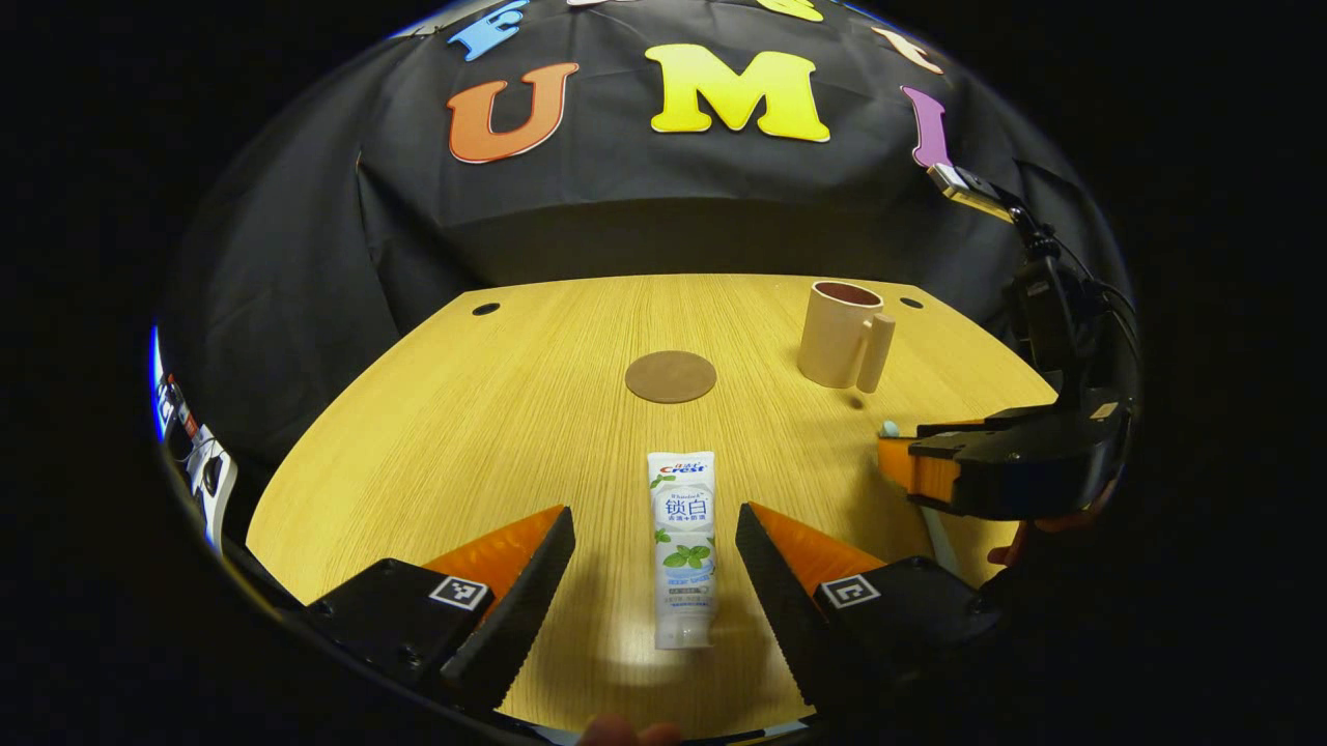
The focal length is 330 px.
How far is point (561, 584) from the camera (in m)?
0.142
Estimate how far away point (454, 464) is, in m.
0.211
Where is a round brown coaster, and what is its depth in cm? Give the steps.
Pixel: (670, 376)
Edges: (625, 376), (715, 376)
Span in pixels = 715 - 625 = 90 px
True span ≈ 8.3 cm
Distance = focal length · true span / span in pixels = 330 · 8.3 / 90 = 30.4 cm
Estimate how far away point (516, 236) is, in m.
0.503
